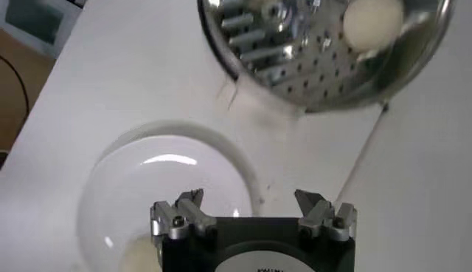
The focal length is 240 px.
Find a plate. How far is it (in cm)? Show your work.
Position in the image: (164, 165)
Edges: (77, 226), (230, 162)
Span in the image = √((230 - 77)² + (226 - 162)²) = 166 px
Actual span ≈ 29.0 cm
Distance from the camera = focal length × actual span / span in the image = 240 × 29.0 / 166 = 41.9 cm
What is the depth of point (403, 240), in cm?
54.6
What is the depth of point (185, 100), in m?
0.45
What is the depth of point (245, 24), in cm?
30.9
